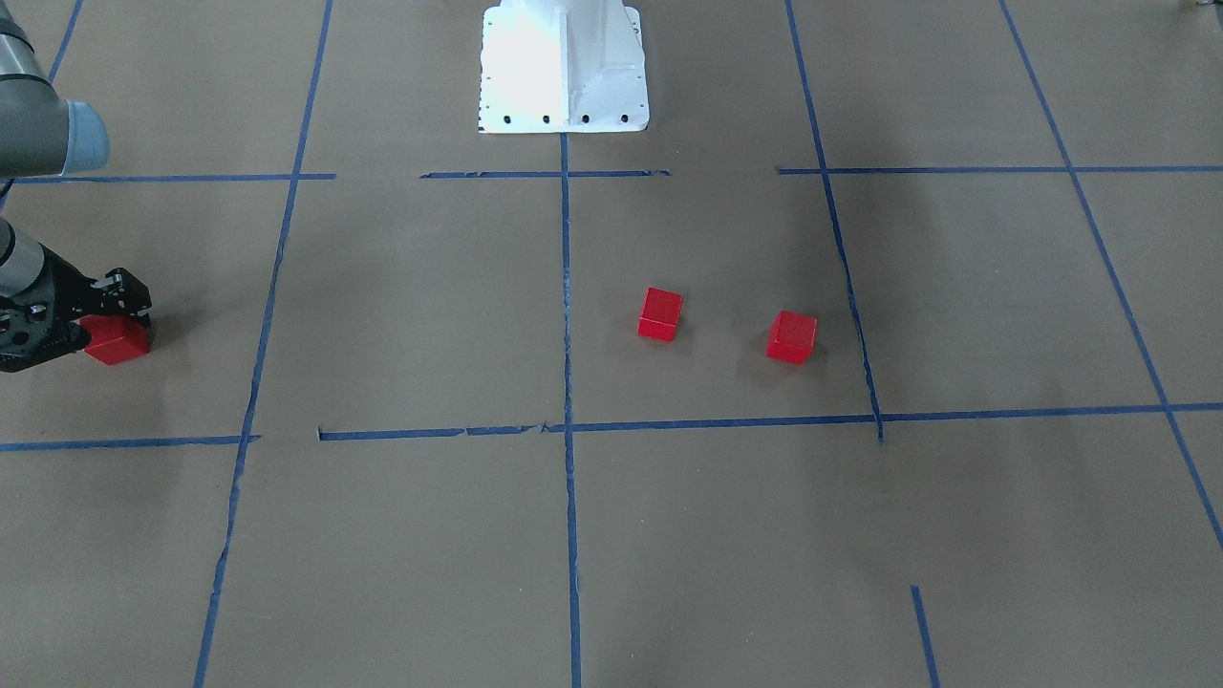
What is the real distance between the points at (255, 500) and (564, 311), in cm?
44.2
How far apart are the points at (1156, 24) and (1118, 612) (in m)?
1.065
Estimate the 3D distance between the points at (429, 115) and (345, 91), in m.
0.140
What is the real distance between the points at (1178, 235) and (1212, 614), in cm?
56.2
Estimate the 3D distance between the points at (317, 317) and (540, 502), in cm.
39.0
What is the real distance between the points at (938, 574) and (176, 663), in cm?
85.8
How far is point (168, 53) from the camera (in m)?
1.059
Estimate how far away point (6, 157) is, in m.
0.656
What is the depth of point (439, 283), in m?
0.915
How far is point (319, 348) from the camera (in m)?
0.864
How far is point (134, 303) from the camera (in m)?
0.792
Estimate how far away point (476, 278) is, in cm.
91.7
